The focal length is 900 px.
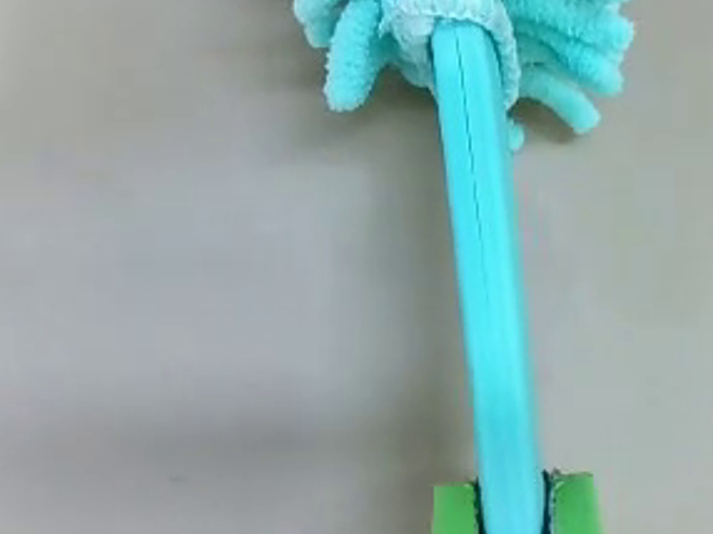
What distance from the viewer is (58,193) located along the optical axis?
194 millimetres

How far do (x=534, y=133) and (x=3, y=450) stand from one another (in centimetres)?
13.9

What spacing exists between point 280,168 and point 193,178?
0.76 inches

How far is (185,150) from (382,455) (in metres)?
0.08

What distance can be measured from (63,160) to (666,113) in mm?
142

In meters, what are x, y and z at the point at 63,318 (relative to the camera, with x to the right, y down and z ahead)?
(-0.064, 0.011, 0.190)

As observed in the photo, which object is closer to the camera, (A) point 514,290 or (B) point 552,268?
(A) point 514,290

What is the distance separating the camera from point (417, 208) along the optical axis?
7.89 inches

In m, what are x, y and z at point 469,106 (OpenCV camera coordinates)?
(0.018, -0.026, 0.142)

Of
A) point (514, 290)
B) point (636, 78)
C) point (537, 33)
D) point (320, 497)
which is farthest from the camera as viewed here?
point (636, 78)

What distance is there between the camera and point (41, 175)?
19.4 cm

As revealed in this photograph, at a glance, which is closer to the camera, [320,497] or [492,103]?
[492,103]

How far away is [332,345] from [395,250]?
0.081ft

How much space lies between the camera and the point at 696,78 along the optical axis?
212 mm

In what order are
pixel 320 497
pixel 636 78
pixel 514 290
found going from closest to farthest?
pixel 514 290 → pixel 320 497 → pixel 636 78

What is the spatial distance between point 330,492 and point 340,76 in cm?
8.7

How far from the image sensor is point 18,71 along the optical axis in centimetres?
19.8

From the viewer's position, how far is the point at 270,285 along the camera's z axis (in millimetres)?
195

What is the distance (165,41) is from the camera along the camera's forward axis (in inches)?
7.95

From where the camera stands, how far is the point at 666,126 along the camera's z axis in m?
0.21

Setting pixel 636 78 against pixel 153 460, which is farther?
pixel 636 78

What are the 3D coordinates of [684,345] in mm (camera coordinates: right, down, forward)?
(76, 18, 200)

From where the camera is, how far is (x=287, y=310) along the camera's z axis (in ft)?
0.64
